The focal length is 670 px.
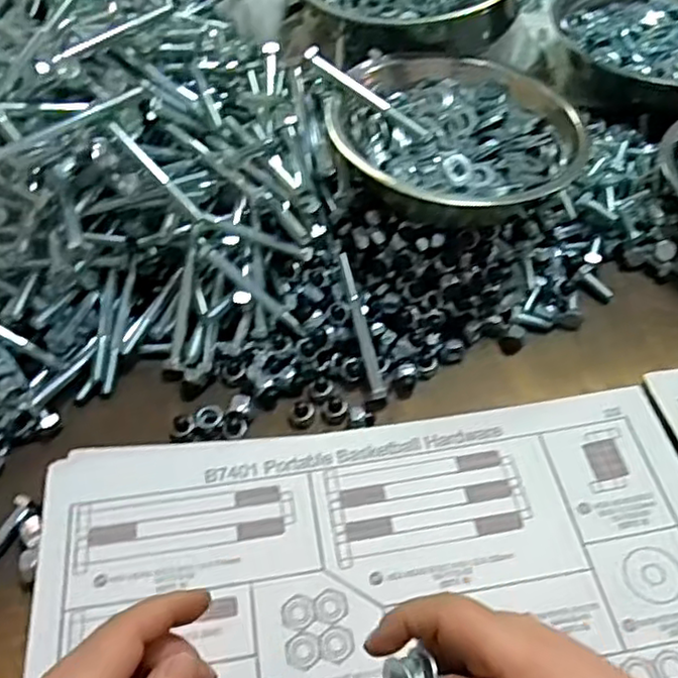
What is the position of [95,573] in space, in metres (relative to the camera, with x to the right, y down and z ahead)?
(-0.136, 0.131, 0.375)

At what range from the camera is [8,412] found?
1.456ft

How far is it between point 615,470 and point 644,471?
0.054 feet

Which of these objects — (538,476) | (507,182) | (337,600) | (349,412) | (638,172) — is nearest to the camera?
(337,600)

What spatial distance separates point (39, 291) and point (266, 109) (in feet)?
0.71

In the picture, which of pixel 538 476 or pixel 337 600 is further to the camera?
pixel 538 476

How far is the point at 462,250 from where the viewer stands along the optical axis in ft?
1.62

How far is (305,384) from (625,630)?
9.62 inches

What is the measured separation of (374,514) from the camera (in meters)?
0.40

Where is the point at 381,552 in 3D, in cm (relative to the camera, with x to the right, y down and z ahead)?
(2.4, 12.2, 38.3)

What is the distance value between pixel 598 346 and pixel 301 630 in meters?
0.30

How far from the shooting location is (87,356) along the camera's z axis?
0.48 meters

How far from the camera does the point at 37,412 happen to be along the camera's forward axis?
0.45 metres

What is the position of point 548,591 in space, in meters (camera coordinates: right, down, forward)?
(0.115, 0.138, 0.367)

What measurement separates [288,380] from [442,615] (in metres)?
0.23

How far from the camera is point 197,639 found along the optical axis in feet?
1.15

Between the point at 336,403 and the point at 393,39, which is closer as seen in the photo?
the point at 336,403

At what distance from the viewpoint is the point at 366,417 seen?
451mm

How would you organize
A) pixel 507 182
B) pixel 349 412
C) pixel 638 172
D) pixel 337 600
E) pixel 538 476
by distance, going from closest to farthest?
pixel 337 600
pixel 538 476
pixel 349 412
pixel 507 182
pixel 638 172

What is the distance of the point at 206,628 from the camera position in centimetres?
35.4

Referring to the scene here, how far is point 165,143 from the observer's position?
50.9 centimetres

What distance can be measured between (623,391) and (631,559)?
110 mm

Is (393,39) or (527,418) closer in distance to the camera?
(527,418)
